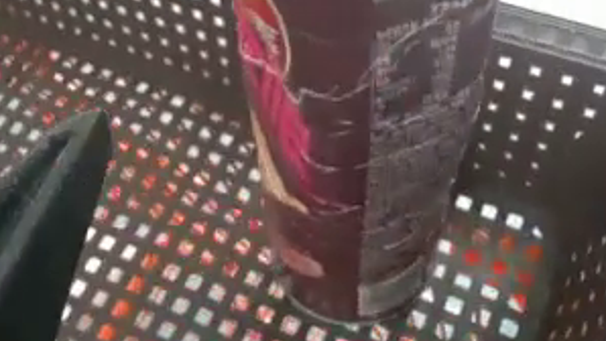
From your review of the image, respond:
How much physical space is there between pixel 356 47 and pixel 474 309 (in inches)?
6.80

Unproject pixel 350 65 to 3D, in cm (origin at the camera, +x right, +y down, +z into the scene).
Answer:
(0.8, -1.8, 11.5)

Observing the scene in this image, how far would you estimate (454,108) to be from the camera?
0.136 metres

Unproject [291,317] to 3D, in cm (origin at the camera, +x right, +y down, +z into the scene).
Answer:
(-0.4, 5.8, 26.3)

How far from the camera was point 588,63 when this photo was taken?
0.215m

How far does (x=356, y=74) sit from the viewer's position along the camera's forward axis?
4.59 inches

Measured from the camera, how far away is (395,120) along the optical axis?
0.427 ft

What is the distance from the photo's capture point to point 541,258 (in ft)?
0.864

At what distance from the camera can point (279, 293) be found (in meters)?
0.268

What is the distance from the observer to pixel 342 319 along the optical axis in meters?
0.247

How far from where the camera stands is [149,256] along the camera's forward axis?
0.933 feet

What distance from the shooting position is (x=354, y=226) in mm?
170

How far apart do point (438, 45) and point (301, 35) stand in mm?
24

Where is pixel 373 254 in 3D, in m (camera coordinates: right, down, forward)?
(0.020, 0.024, 0.187)
